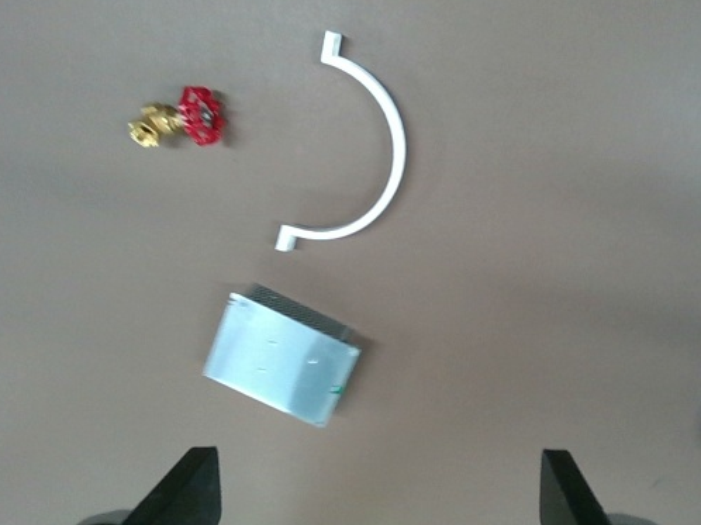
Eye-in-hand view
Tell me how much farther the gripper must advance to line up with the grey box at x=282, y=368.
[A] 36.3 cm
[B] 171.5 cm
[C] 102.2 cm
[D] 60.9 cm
[A]
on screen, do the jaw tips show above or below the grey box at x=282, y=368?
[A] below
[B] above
[A]
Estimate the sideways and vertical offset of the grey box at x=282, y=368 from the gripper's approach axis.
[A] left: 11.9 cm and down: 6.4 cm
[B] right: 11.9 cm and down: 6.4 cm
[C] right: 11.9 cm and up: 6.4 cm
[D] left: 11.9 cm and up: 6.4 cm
[A]
